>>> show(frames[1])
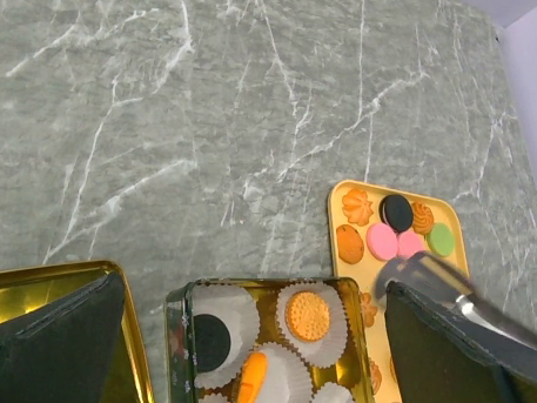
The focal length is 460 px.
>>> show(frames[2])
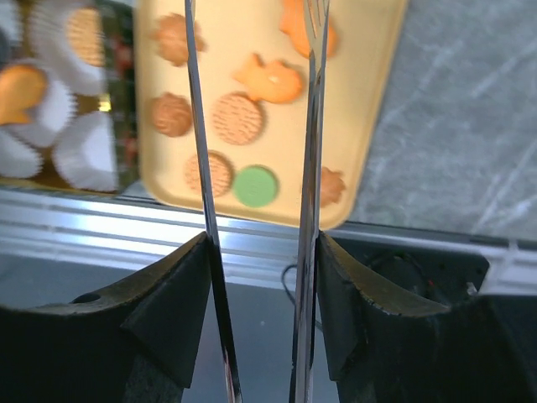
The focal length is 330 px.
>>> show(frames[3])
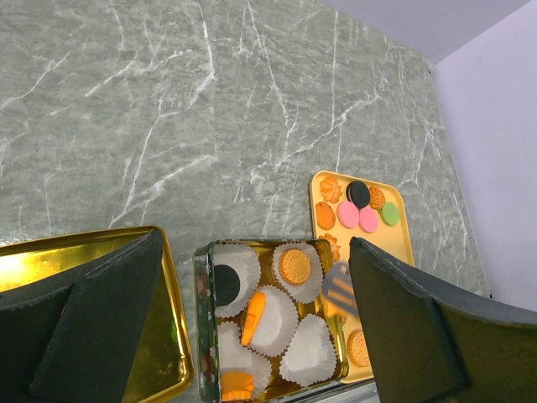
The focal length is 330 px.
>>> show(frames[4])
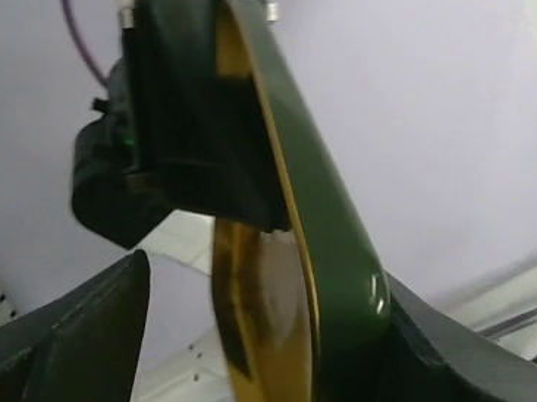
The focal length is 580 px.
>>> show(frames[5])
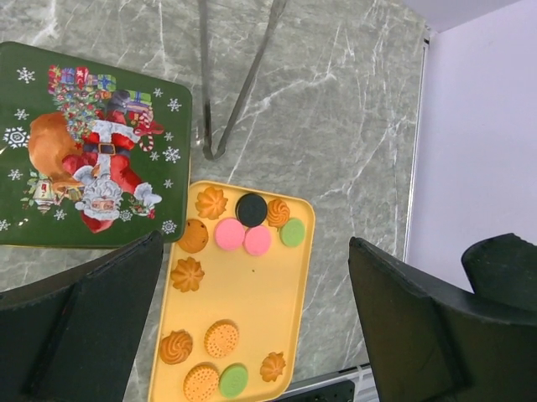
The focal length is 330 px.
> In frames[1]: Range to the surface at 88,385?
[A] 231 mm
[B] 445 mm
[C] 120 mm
[C] 120 mm
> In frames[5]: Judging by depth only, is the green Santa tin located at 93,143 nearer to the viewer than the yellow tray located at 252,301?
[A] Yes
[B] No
[A] Yes
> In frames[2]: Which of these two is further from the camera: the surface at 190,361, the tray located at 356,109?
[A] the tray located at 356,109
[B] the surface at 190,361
[A] the tray located at 356,109
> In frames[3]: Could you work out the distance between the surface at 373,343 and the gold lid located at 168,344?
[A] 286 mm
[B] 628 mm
[A] 286 mm
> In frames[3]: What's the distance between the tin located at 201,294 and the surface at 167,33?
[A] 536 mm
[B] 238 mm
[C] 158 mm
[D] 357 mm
[D] 357 mm
